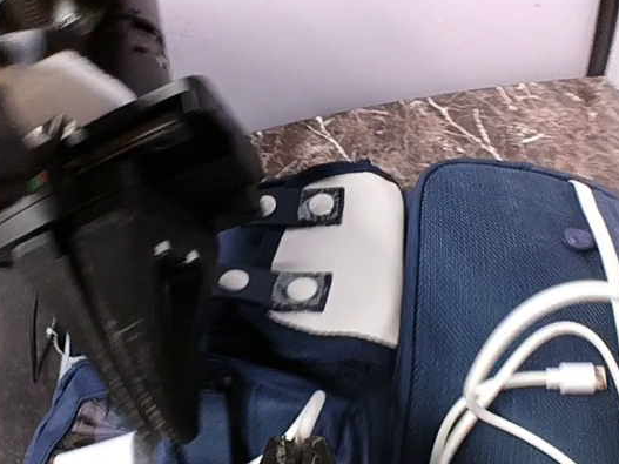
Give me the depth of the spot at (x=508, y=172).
Maybe 20.2 centimeters.
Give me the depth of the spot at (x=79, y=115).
Maybe 9.7 centimeters.
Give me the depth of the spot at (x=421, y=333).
Maybe 15.2 centimeters.
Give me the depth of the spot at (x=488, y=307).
Maybe 15.4 centimeters.
